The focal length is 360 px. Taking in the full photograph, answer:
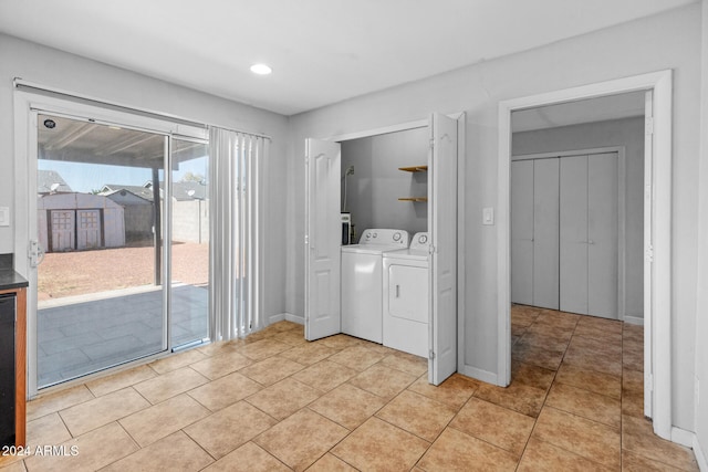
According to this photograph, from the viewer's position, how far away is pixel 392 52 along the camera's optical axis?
105 inches

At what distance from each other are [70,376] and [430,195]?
307 cm

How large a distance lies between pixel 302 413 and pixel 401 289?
56.8 inches

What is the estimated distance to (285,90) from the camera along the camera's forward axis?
344 centimetres

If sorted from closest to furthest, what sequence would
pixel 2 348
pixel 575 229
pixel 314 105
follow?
1. pixel 2 348
2. pixel 314 105
3. pixel 575 229

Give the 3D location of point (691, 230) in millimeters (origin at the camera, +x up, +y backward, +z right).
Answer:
(31, -2029, 1902)

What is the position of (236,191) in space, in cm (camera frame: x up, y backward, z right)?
(46, -372, -122)

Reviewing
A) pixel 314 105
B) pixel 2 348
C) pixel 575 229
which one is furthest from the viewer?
pixel 575 229

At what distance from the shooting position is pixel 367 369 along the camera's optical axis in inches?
118

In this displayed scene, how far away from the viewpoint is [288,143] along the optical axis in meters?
4.34

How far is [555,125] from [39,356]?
5.83 m

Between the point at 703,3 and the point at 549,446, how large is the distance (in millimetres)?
2591

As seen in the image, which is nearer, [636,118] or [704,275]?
[704,275]

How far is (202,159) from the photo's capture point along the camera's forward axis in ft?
11.7

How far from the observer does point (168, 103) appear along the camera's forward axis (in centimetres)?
321

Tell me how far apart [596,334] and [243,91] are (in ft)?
14.7

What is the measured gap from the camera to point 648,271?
2186 mm

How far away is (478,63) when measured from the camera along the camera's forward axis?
111 inches

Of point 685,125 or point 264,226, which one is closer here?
point 685,125

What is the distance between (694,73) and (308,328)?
3418 mm

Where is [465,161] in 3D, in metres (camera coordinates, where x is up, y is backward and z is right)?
(0.59, -2.88, 0.89)

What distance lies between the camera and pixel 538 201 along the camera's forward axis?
5039 mm

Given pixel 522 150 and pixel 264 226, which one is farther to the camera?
pixel 522 150
